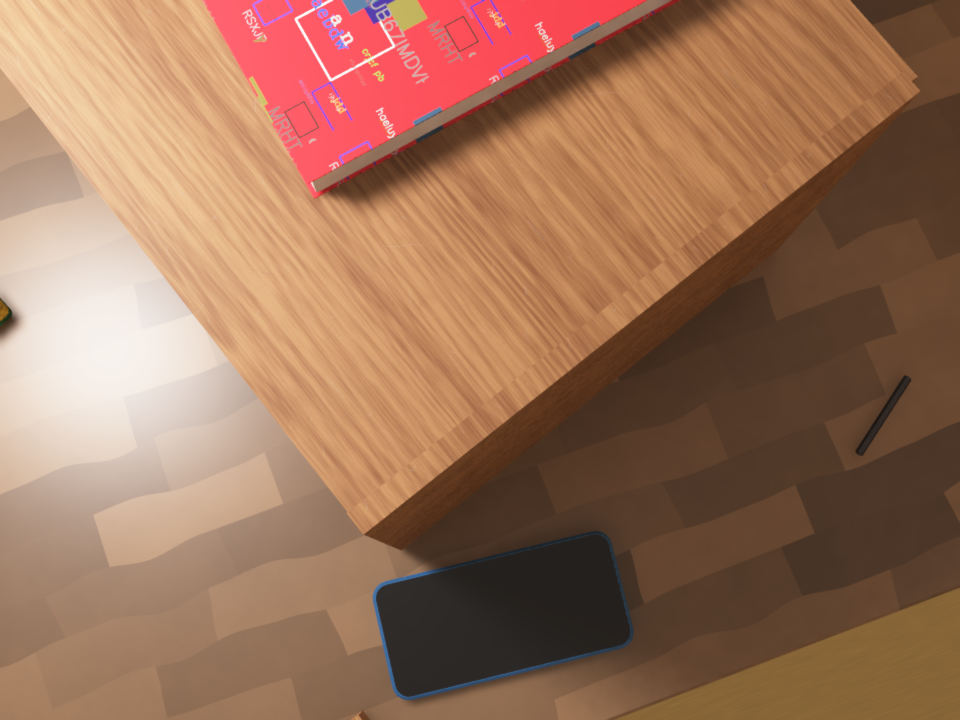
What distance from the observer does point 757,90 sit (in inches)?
23.44

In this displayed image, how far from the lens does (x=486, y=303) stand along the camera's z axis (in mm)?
581

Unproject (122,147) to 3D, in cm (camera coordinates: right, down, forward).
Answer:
(-14.9, -8.9, 59.1)

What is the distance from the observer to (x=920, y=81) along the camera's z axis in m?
0.895

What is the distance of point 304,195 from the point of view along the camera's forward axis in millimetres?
588

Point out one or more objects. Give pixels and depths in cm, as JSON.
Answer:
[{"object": "phone", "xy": [502, 615], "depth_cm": 83.5}]

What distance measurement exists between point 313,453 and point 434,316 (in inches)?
2.92

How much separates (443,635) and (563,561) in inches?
3.27

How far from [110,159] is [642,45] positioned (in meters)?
0.228

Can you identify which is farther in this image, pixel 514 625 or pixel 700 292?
pixel 514 625

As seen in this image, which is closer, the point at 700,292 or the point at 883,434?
the point at 700,292

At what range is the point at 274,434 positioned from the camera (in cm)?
85.9

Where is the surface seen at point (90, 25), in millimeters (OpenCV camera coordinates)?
(-165, -141, 599)

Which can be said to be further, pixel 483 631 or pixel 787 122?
pixel 483 631

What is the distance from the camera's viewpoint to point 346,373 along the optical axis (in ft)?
1.891

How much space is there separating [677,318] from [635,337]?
0.105m

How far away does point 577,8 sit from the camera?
0.576 metres

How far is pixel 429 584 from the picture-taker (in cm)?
83.7
